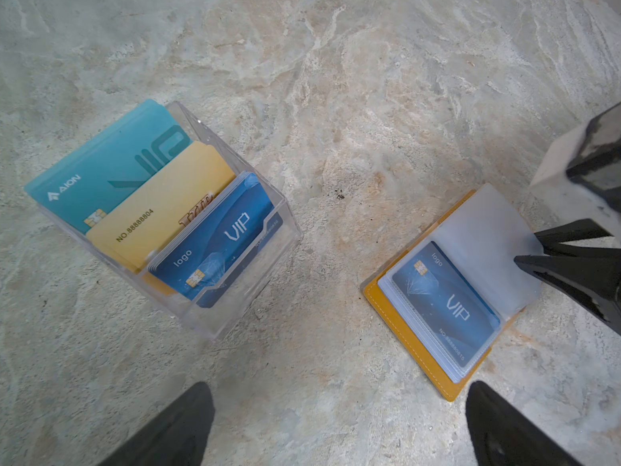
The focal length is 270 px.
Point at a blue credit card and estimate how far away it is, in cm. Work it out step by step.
Location: (448, 303)
Opposite edges: (425, 322), (470, 284)
Apparent size = sqrt((470 - 425)**2 + (322 - 284)**2) = 59 px
True size ~ 5.3 cm
Depth = focal length * true size / apparent size = 270 * 5.3 / 59 = 24.3 cm
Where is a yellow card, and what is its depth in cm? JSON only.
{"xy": [148, 219], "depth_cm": 16.8}
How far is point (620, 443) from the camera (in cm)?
22.0
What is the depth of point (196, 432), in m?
0.082
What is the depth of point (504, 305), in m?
0.235
